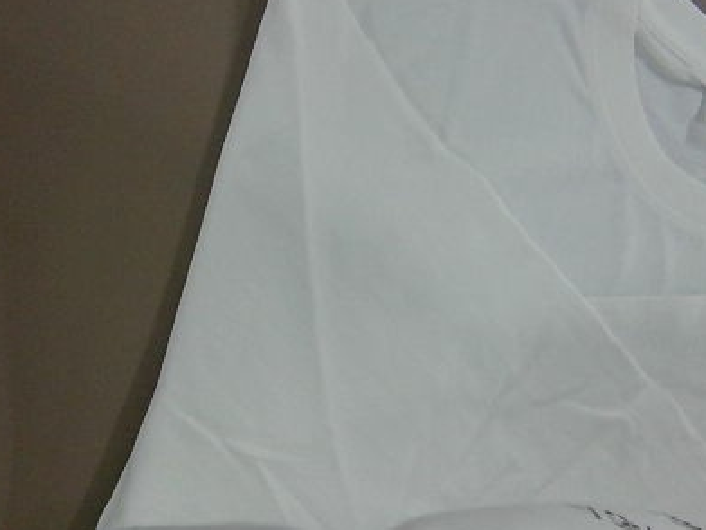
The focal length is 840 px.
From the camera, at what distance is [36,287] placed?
321 mm

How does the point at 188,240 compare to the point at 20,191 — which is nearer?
the point at 20,191

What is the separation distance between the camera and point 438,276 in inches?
14.78

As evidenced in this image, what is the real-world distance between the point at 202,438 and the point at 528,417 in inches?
5.96

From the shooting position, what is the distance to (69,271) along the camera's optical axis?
0.33m

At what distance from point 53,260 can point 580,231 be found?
0.24 m

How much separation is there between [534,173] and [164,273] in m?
0.17

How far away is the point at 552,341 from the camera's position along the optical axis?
399 millimetres

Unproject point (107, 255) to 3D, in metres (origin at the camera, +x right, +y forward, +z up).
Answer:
(-0.098, 0.330, 0.004)

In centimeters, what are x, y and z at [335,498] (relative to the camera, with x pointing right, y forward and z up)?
(-0.8, 36.5, -10.0)

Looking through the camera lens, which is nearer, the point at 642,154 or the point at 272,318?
the point at 272,318

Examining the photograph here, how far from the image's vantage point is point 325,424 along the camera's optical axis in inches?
14.23

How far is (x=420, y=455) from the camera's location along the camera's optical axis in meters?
0.38

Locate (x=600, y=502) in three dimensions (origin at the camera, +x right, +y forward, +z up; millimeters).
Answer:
(118, 415, -113)

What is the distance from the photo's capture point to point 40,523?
1.079 feet

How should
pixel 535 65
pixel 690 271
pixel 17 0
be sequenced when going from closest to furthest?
pixel 17 0 → pixel 535 65 → pixel 690 271

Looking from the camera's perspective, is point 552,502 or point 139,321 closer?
point 139,321

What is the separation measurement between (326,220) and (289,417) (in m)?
0.08

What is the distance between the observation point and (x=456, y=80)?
376mm

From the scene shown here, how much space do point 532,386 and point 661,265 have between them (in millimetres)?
91

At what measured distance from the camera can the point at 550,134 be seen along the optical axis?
39.4 centimetres

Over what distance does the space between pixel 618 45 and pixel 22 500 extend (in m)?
0.33

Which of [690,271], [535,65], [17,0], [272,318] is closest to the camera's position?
[17,0]
